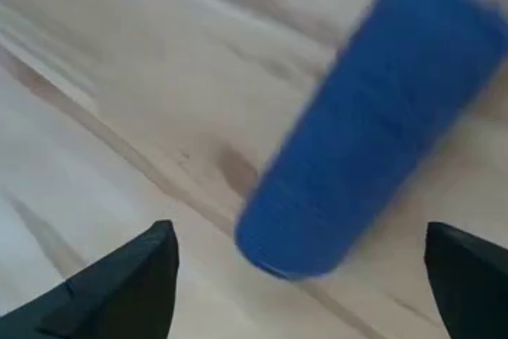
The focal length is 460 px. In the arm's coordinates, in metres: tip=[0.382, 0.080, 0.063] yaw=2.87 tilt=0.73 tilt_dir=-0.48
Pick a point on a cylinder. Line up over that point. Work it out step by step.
Cylinder: at (373, 117)
Spot straight below the gripper: (396, 199)
Gap right in the image ≈ -0.002 m
Gap up in the image ≈ 0.026 m
Image right, in the arm's axes = (cos(yaw), sin(yaw)) = (cos(2.87), sin(2.87)) = (-0.963, 0.268)
Image up, in the arm's axes = (-sin(yaw), cos(yaw)) = (-0.268, -0.963)
Move = gap right · image right + gap up · image up = -0.002 · (-0.963, 0.268) + 0.026 · (-0.268, -0.963) = (-0.005, -0.026) m
Goal = tip + move = (0.382, 0.080) + (-0.005, -0.026) = (0.377, 0.054) m
Distance to move = √((-0.005)² + (-0.026)²) = 0.026 m
Lined up to begin with (within 0.02 m)? 0.026 ≥ 0.02, so no
